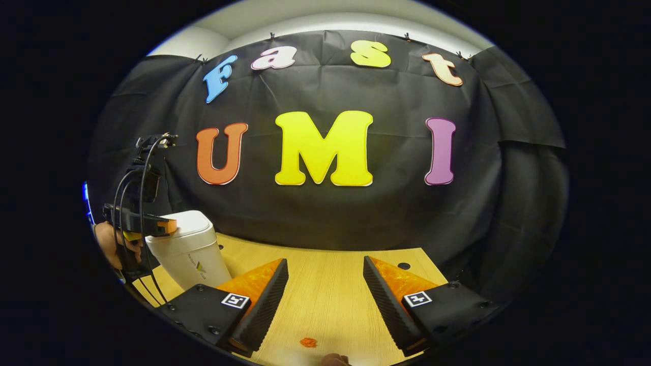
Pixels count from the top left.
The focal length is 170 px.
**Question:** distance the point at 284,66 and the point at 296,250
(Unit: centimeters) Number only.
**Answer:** 97.3

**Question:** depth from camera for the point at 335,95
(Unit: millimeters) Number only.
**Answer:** 545

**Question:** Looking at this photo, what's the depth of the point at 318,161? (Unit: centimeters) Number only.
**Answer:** 57.6

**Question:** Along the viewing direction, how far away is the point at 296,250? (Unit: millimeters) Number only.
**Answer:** 658

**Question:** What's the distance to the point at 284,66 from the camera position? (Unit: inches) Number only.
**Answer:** 21.5

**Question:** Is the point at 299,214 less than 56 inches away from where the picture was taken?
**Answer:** yep

